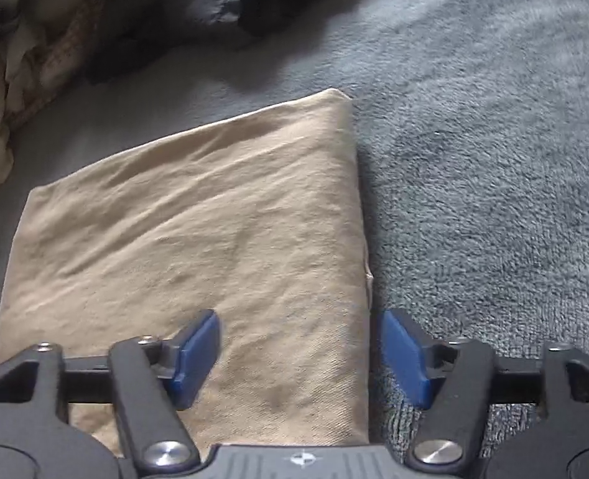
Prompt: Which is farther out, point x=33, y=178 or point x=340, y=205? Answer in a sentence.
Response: My answer is point x=33, y=178.

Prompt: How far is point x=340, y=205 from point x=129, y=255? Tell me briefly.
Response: Roughly 0.108 m.

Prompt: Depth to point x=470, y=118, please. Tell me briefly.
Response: 0.204 m.

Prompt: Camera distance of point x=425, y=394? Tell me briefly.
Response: Estimated at 0.088 m.

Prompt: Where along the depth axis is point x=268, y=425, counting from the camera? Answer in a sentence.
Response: The camera is 0.168 m from point x=268, y=425.

